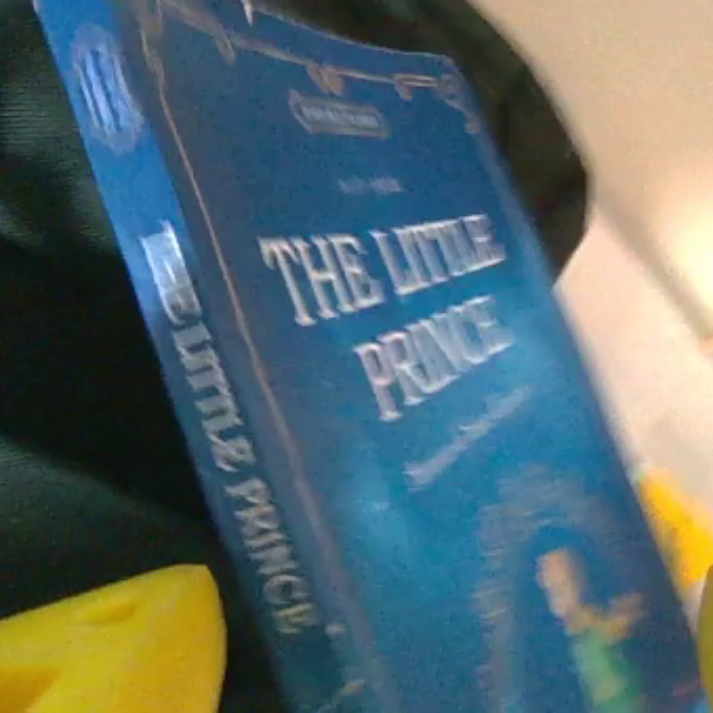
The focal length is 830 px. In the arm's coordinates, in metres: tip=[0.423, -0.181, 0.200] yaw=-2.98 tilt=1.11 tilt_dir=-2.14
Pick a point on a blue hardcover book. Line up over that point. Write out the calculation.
Blue hardcover book: pixel (425, 501)
Spot straight below the gripper: (331, 600)
Offset right in the picture ≈ 0.026 m
Offset up in the picture ≈ 0.014 m
Picture right, in the arm's axes = (cos(yaw), sin(yaw)) = (cos(-2.98), sin(-2.98)) = (-0.987, -0.161)
Picture up, in the arm's axes = (-sin(yaw), cos(yaw)) = (0.161, -0.987)
Move = offset right × picture right + offset up × picture up = 0.026 × (-0.987, -0.161) + 0.014 × (0.161, -0.987) = (-0.023, -0.018) m
Target = tip + move = (0.423, -0.181) + (-0.023, -0.018) = (0.400, -0.199) m
Distance to move = √((-0.023)² + (-0.018)²) = 0.029 m
Lined up to begin with (within 0.02 m)? 0.029 ≥ 0.02, so no
